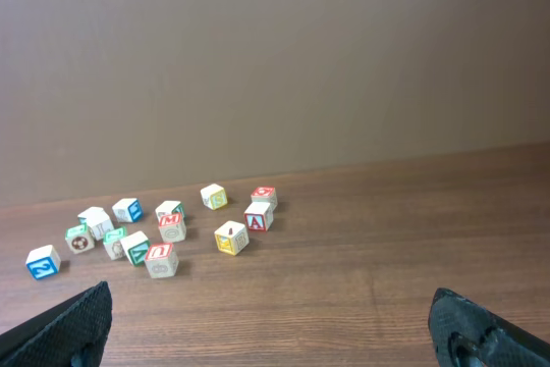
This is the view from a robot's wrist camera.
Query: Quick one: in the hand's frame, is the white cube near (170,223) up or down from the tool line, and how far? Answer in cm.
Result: 17.5 cm down
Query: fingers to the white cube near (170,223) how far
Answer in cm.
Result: ~39.7 cm
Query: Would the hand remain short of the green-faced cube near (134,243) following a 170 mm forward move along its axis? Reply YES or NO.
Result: YES
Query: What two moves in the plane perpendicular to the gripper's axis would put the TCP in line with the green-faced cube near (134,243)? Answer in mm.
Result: 180 mm to the left, then 180 mm down
